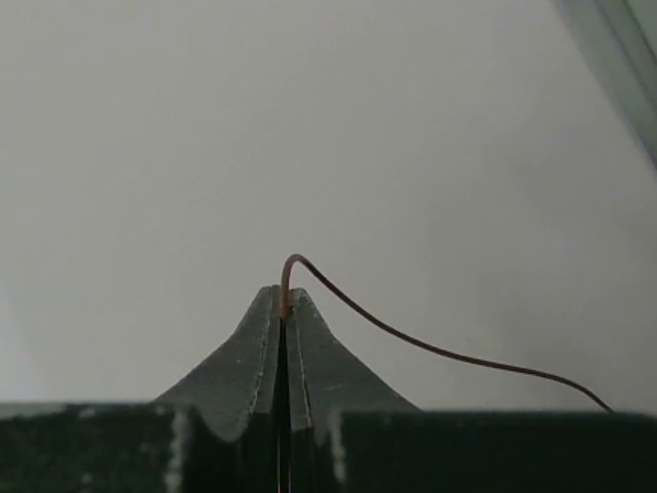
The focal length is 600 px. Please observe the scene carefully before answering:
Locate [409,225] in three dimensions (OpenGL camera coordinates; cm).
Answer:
(4.5, 1.2, -33.9)

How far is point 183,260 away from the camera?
1.210ft

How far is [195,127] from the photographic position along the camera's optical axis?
0.306 m

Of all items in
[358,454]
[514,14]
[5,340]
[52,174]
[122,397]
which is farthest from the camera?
[122,397]

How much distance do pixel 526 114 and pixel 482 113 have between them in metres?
0.021

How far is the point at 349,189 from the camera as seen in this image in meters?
0.326

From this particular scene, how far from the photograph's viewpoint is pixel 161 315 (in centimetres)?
40.2

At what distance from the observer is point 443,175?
1.038 ft

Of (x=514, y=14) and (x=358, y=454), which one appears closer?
(x=358, y=454)

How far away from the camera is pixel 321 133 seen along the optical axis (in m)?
0.304

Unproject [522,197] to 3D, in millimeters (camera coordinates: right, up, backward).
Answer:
(103, 26, -322)

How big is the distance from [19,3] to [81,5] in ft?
0.101

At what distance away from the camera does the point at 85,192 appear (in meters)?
0.338

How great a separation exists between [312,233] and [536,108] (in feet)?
0.448

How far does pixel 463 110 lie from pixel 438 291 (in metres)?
0.123

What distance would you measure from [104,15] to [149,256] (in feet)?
0.495

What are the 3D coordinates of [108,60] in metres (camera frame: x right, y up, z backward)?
(-0.109, 0.092, -0.285)

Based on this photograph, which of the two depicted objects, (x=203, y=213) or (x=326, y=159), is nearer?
(x=326, y=159)

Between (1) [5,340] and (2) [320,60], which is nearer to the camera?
(2) [320,60]

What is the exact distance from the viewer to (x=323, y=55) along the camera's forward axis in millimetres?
277

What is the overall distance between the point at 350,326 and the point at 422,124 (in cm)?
15.5

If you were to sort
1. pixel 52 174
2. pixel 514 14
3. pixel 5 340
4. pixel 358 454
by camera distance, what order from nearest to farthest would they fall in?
pixel 358 454 → pixel 514 14 → pixel 52 174 → pixel 5 340

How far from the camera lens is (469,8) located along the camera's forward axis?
0.850 ft
